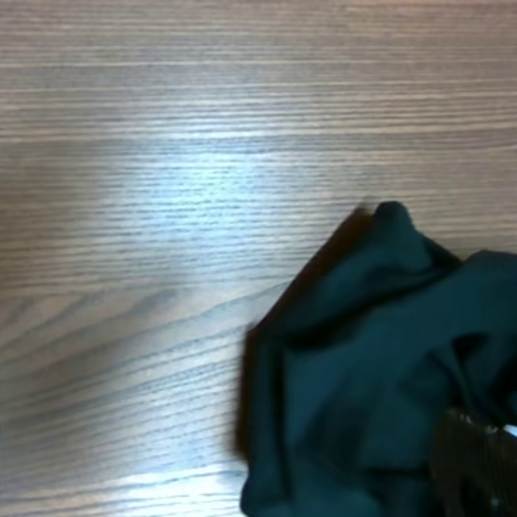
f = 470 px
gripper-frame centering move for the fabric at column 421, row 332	Right 5.1 inches, then down 3.7 inches.
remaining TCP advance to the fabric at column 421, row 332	6.6 inches.
